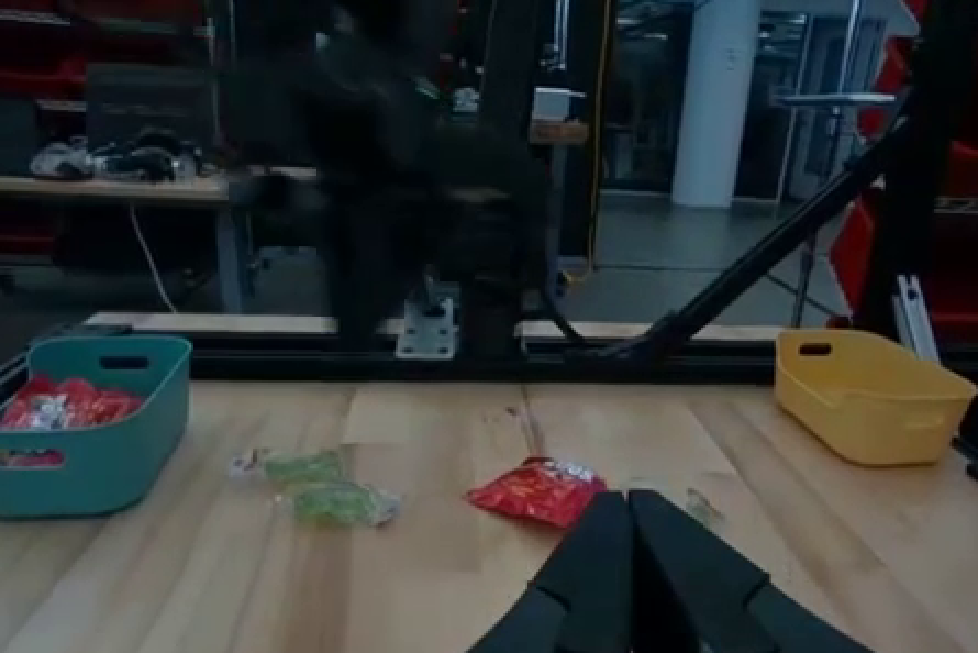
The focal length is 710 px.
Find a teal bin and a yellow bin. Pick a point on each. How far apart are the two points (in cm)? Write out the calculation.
Teal bin: at (97, 482), depth ≈ 39.0 cm
Yellow bin: at (875, 399), depth ≈ 49.4 cm
Gap in the image plane ≈ 47.9 cm
Depth gap = 49.4 - 39.0 = 10.4 cm
Distance = √(gap in the image plane² + depth gap²) = √(47.9² + 10.4²) = 49.0 cm
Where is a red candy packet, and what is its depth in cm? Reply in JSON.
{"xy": [548, 491], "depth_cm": 42.4}
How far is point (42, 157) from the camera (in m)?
2.034
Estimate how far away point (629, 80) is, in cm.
505.7
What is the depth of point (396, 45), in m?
0.349
